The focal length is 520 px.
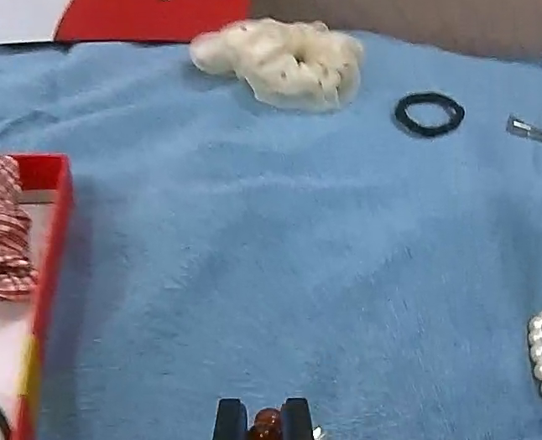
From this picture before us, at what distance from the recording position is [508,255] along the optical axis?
0.862ft

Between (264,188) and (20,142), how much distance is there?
0.16 m

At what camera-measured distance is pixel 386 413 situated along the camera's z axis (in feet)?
0.62

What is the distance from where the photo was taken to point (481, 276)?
24.8 cm

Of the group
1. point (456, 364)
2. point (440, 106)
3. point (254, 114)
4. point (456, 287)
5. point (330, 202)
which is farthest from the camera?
point (440, 106)

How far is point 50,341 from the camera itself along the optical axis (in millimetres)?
194

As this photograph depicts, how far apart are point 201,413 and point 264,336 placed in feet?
0.14

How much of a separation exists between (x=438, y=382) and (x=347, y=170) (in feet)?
0.47

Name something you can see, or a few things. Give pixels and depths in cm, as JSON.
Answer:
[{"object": "red box", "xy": [51, 257], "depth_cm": 20.5}]

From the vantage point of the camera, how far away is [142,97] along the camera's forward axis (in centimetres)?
34.6

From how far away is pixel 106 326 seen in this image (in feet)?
0.66

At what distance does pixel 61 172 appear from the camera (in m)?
0.23

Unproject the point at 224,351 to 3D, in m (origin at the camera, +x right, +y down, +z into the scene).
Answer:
(-0.019, 0.053, 0.202)

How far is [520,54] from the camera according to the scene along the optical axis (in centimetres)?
54.2

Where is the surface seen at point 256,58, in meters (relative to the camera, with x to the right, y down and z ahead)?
(-0.010, -0.111, 0.340)

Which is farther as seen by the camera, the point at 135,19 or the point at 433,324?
the point at 135,19

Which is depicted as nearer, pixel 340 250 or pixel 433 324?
pixel 433 324
